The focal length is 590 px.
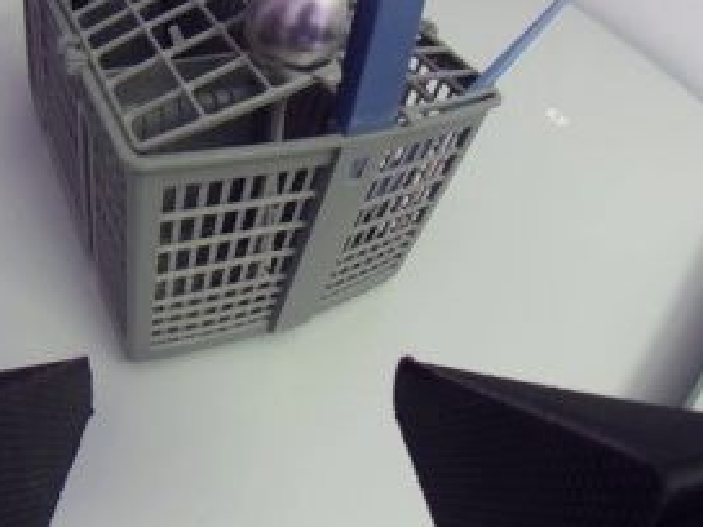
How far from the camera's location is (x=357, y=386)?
267mm

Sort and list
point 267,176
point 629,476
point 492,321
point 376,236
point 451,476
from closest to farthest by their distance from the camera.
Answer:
point 629,476 < point 451,476 < point 267,176 < point 376,236 < point 492,321

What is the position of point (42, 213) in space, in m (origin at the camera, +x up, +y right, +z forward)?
(0.025, -0.161, 0.277)

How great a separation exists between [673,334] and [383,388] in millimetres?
208

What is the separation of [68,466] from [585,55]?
600 millimetres

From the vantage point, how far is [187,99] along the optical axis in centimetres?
17.3

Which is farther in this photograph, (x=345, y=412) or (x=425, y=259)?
(x=425, y=259)

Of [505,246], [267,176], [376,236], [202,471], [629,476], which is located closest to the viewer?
[629,476]

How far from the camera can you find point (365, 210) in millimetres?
224

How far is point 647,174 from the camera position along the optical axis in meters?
0.443

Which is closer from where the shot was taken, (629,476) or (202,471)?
(629,476)

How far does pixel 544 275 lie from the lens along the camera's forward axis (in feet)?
1.119

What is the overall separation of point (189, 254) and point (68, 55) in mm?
81

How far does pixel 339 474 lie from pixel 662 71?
60.3cm

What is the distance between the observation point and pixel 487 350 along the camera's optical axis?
0.297m

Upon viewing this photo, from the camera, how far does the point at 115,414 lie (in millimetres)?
227

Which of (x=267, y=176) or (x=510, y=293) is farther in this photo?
(x=510, y=293)

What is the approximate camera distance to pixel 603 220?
0.389m

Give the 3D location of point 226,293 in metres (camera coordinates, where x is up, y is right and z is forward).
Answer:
(-0.012, -0.048, 0.224)

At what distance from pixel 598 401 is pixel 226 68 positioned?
0.511ft

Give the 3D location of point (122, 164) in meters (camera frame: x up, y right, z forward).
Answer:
(0.028, -0.065, 0.157)

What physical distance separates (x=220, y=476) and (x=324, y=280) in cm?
9.3

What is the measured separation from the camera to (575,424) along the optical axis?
0.062 meters
